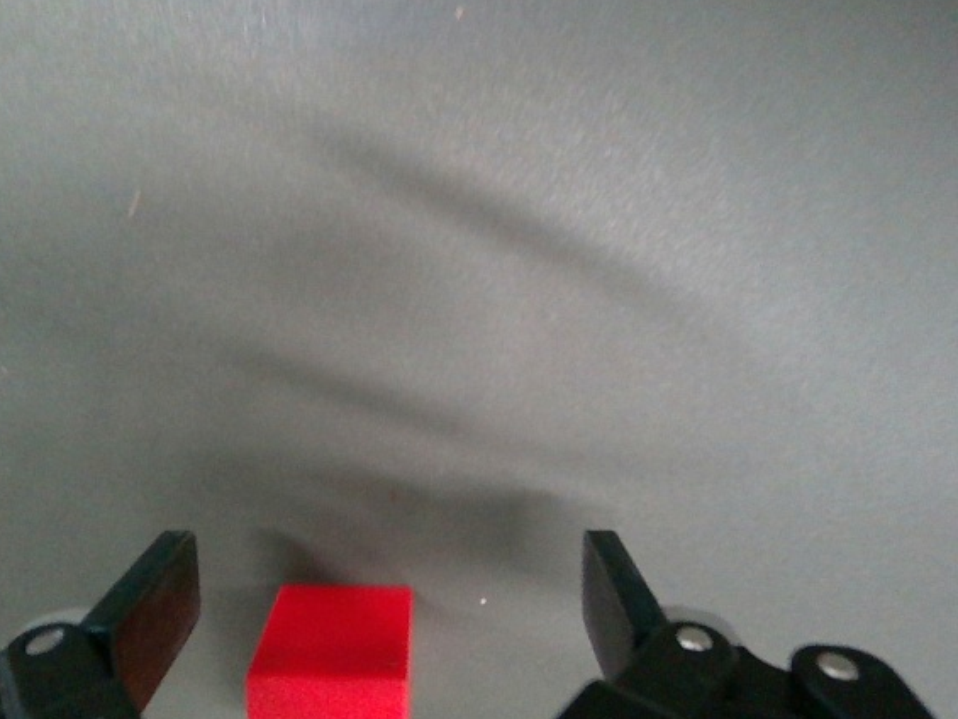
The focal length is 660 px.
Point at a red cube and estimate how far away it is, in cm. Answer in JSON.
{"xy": [331, 655], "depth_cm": 14.5}
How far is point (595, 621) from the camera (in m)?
0.138
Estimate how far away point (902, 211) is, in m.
0.156
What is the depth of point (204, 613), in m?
0.171
